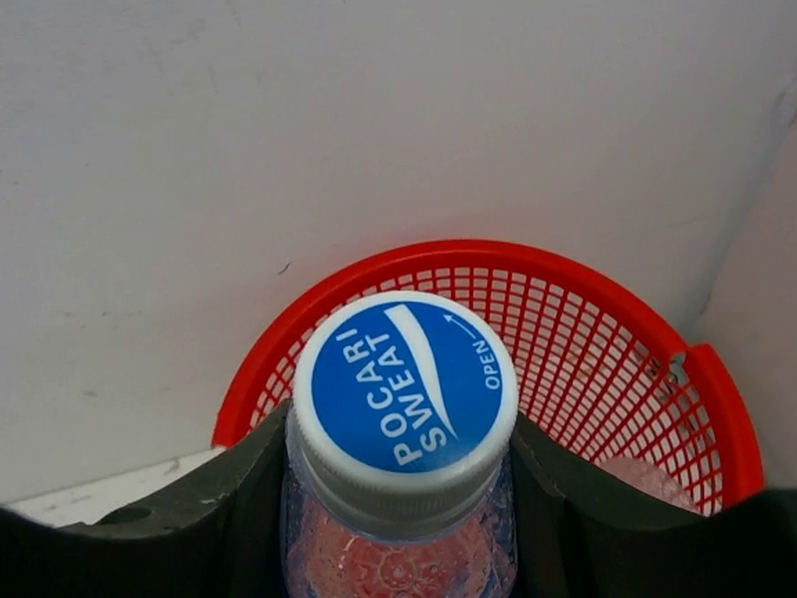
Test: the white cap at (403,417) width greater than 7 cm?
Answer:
No.
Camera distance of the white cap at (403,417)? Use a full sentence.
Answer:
The estimated depth of the white cap at (403,417) from the camera is 9 cm.
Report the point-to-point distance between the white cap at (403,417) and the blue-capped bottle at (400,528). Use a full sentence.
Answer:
The direct distance between the white cap at (403,417) and the blue-capped bottle at (400,528) works out to 2 cm.
